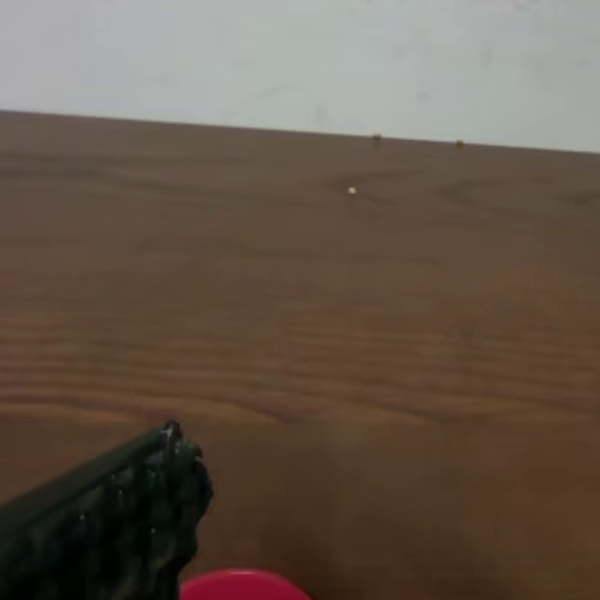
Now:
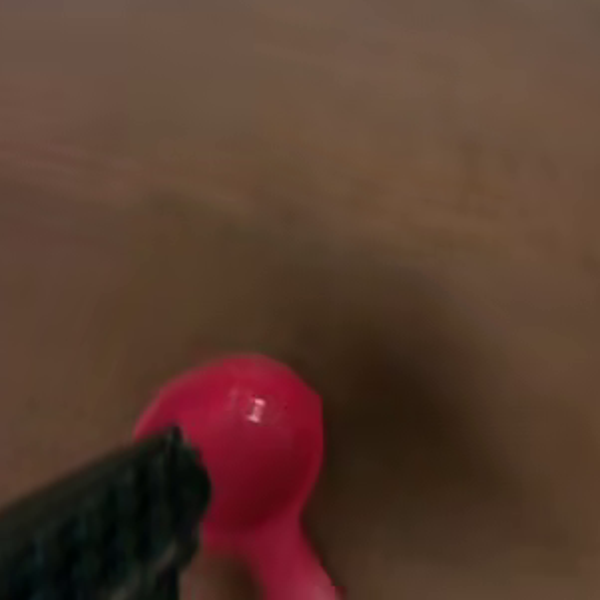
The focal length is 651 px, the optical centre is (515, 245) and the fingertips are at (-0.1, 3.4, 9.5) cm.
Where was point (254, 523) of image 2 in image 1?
out of view
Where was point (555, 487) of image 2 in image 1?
out of view
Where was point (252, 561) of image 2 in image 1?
out of view
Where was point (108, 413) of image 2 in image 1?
out of view
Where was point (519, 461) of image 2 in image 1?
out of view
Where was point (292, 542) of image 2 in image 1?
out of view
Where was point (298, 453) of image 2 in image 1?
out of view
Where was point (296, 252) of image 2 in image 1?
[294, 451]
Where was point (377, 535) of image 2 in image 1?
out of view
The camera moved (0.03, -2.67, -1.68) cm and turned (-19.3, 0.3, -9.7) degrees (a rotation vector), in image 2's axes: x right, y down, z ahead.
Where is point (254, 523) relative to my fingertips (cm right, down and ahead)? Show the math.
Same point in image 1: out of view, so can't triangulate
Depth ≈ 22.1 cm
Right of the camera ≈ -9.0 cm
Down from the camera ≈ 9.5 cm
From the fingertips = (right, down, depth) - fingertips = (-9.0, 9.5, 22.1) - (-0.1, 3.4, 9.5) = (-8.9, 6.1, 12.6) cm
Between the fingers? no
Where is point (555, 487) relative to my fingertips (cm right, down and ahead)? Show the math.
Same point in image 1: out of view, so can't triangulate
Depth ≈ 28.2 cm
Right of the camera = (x - centre x) · depth / focal length = (555 - 515) · 28.2 / 651 = 1.7 cm
Down from the camera = (y - centre y) · depth / focal length = (487 - 245) · 28.2 / 651 = 10.5 cm
From the fingertips = (right, down, depth) - fingertips = (1.7, 10.5, 28.2) - (-0.1, 3.4, 9.5) = (1.8, 7.1, 18.7) cm
Between the fingers? no
